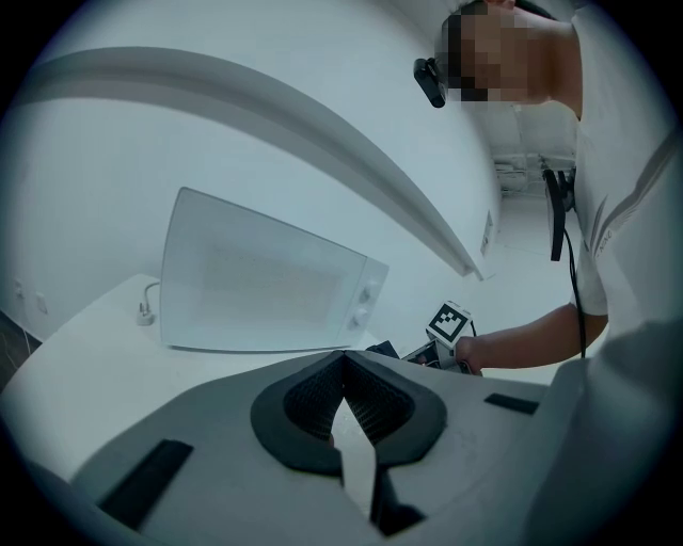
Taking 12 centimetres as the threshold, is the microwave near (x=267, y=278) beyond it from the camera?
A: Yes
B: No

A

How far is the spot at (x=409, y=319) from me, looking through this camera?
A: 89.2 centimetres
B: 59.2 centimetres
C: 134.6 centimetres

C

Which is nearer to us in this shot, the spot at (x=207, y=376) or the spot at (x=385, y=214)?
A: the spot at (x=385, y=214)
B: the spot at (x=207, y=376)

B

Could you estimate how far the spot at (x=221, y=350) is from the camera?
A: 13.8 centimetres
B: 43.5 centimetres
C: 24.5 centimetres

C

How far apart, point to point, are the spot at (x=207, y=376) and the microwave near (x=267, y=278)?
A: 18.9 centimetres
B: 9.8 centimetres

A

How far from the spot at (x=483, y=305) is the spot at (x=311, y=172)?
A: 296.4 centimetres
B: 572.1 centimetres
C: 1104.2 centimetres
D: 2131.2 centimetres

A

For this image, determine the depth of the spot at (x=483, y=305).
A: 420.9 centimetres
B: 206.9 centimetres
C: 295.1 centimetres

B

